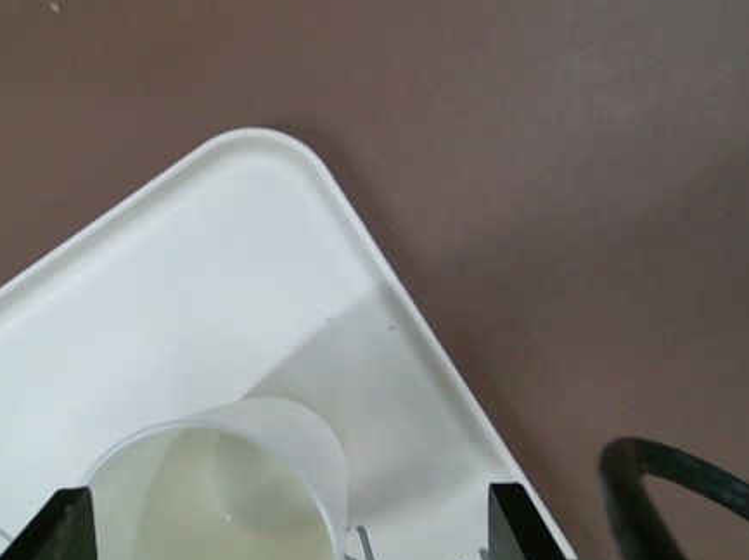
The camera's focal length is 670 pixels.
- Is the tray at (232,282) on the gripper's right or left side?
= left
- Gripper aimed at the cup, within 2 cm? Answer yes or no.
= no
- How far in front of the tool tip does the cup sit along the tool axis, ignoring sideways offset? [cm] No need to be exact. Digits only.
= 8
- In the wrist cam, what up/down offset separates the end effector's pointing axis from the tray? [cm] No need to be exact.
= up by 4
